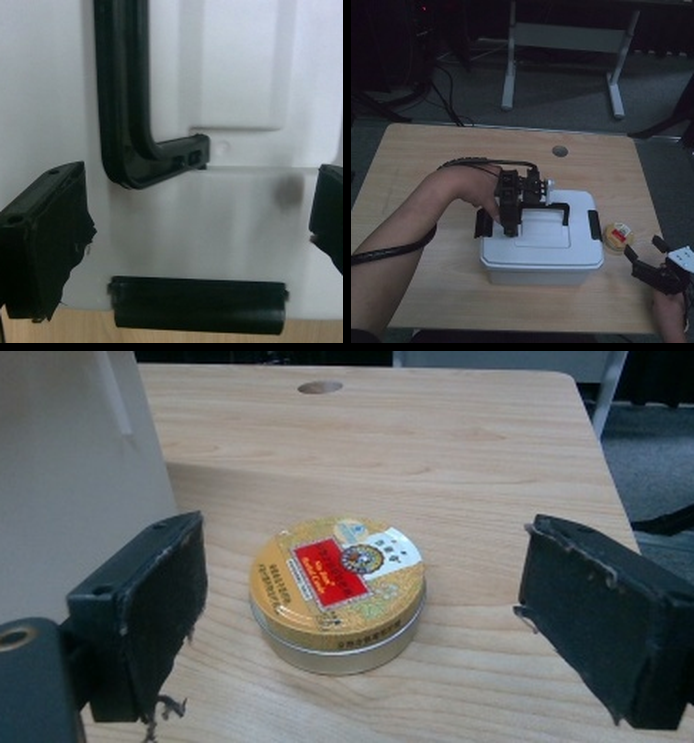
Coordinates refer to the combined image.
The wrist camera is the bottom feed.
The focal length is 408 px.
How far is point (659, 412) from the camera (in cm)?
179.7
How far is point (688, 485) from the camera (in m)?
1.307
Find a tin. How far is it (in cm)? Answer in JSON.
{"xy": [335, 591], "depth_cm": 15.4}
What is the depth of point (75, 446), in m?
0.154
